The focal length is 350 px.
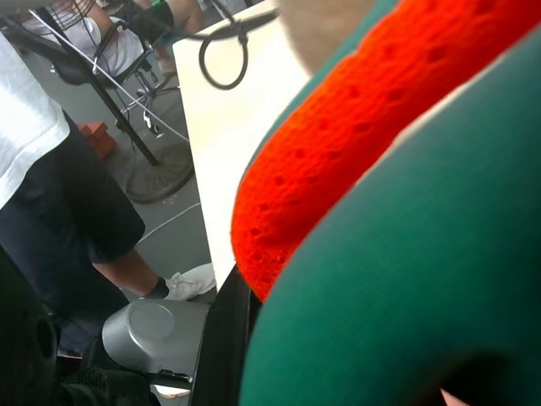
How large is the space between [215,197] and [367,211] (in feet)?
1.035

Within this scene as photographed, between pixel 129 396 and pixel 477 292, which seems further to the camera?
pixel 129 396

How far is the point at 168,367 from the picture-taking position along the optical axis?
1.247 feet

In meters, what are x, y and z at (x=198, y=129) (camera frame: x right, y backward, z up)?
(-0.094, -0.459, 0.096)

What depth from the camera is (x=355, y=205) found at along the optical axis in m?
0.055

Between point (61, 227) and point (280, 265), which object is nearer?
point (280, 265)

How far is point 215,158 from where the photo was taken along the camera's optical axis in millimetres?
409

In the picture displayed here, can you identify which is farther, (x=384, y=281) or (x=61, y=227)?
(x=61, y=227)

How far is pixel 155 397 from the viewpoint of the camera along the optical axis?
1.212ft

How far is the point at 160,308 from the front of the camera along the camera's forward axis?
418 millimetres

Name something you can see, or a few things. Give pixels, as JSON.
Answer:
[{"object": "person", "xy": [26, 152]}]

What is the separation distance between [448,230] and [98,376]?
0.371m

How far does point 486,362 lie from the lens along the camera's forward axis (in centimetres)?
6.0

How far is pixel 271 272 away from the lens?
0.069 meters

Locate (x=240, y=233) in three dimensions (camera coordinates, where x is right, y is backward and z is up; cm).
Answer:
(-0.6, -6.7, -0.6)

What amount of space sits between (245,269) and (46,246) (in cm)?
65.9

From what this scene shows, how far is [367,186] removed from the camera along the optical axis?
5.5 centimetres
